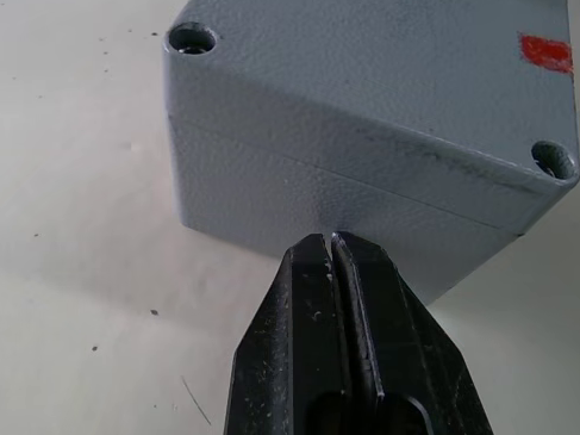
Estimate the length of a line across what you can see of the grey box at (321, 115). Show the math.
Real span ~ 7.1 cm
Edge pixels: (168, 115), (574, 115)
Span in pixels = 574 - 168 = 406 px
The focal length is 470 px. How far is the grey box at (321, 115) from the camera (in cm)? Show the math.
Depth = focal length * real span / span in pixels = 470 * 7.1 / 406 = 8.2 cm
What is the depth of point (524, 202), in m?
0.077
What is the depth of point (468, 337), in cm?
11.5
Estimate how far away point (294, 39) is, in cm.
8.0
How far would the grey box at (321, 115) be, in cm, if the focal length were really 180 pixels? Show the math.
Depth = focal length * real span / span in pixels = 180 * 7.1 / 406 = 3.1 cm
